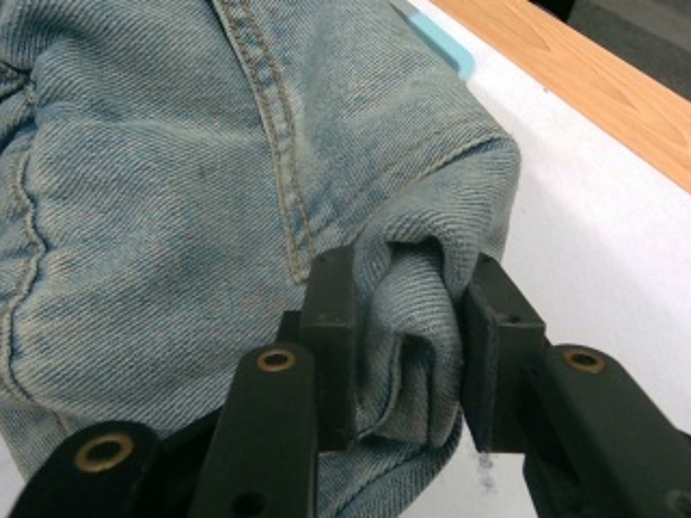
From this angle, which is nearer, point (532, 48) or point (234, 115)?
point (234, 115)

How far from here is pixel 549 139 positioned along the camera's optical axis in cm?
32.7

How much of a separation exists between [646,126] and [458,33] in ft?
0.559

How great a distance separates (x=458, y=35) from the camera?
0.402 metres

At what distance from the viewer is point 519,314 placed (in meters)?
0.076

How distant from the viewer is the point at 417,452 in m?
0.095

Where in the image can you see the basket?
(441, 50)

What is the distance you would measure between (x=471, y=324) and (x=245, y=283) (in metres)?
0.060

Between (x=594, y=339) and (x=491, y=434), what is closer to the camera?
(x=491, y=434)

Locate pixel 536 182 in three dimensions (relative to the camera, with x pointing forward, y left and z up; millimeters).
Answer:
(308, -127, 51)

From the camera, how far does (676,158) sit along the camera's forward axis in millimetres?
330

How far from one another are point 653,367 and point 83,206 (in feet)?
0.860

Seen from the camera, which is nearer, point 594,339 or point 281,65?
point 281,65

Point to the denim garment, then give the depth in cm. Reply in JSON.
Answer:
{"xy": [169, 216], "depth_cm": 11.1}

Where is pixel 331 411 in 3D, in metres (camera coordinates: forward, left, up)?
(0.074, 0.002, -0.024)

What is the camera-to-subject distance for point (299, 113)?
0.472ft

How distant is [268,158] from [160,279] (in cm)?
5.5

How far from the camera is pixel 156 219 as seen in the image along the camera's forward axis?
10.9 centimetres

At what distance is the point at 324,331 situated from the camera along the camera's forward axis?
73 millimetres
